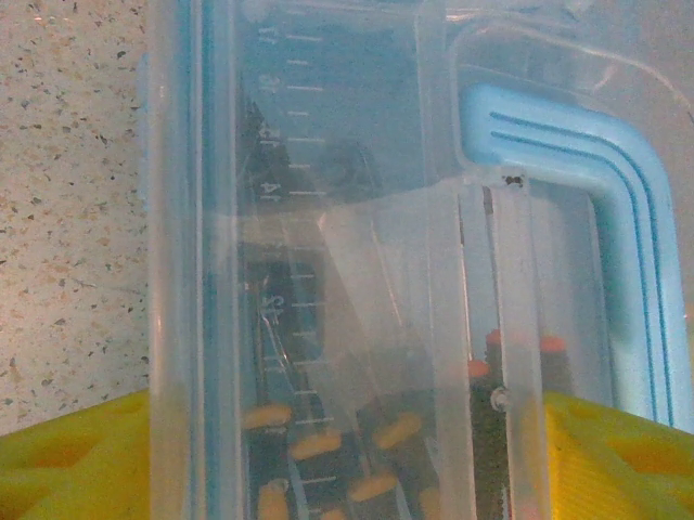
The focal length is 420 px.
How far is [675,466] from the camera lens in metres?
0.068

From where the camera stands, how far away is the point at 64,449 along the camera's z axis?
0.070 meters

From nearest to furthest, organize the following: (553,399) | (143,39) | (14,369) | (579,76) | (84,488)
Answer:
1. (84,488)
2. (553,399)
3. (14,369)
4. (143,39)
5. (579,76)

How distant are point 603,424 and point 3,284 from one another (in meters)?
0.198

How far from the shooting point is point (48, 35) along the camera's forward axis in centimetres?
17.3

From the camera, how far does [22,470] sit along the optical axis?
0.198ft

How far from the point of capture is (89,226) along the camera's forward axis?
17.3cm

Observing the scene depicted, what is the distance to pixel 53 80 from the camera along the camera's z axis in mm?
172

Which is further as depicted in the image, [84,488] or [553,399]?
[553,399]

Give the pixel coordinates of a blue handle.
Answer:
(607, 173)

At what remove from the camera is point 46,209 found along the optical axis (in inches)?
6.60

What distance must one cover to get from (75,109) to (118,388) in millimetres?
117

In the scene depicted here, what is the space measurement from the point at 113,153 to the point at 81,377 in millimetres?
93

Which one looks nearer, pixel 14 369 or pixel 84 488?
pixel 84 488

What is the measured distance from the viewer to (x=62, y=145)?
0.172 meters

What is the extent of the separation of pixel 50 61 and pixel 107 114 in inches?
1.14

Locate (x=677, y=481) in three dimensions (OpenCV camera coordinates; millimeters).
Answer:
(48, 32, 61)

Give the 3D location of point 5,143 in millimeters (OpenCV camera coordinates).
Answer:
(-134, -46, 164)
